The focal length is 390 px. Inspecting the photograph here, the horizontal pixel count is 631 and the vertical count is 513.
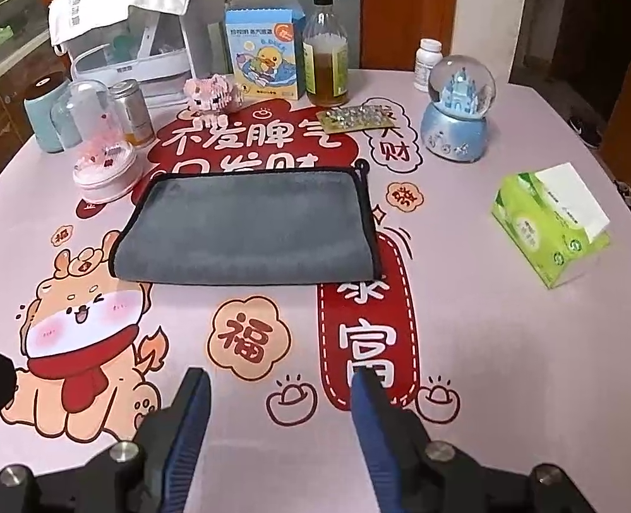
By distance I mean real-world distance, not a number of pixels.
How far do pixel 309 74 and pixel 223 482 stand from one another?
596mm

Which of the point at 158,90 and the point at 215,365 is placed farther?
the point at 158,90

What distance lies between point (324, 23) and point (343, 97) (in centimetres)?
13.9

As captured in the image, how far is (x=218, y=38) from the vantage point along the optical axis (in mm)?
713

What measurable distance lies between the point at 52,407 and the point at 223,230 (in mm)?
279

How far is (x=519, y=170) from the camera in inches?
21.11

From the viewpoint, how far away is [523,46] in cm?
263.7

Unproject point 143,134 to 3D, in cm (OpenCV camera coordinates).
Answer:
(-28.1, -20.5, 57.2)

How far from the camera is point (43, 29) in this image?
4.650ft

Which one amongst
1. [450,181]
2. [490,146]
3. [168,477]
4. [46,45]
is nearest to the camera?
[168,477]

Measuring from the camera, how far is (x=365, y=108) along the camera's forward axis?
2.043 ft

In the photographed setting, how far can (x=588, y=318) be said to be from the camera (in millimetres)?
371

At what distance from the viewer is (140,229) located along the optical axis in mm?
438

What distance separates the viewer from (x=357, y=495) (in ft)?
0.89

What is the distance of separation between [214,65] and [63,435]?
75.6 centimetres

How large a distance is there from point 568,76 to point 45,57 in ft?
12.35

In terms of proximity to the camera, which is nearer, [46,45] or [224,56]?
[224,56]

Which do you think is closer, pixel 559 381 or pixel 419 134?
pixel 559 381

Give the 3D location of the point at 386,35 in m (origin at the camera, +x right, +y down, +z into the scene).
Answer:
(0.159, -0.470, 0.717)

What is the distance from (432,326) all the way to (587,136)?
7.958 ft

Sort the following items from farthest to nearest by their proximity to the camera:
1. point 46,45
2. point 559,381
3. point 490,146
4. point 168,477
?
point 46,45, point 490,146, point 559,381, point 168,477

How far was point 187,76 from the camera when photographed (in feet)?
2.08

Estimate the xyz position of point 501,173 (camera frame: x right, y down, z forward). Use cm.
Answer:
(28.5, -12.8, 53.1)
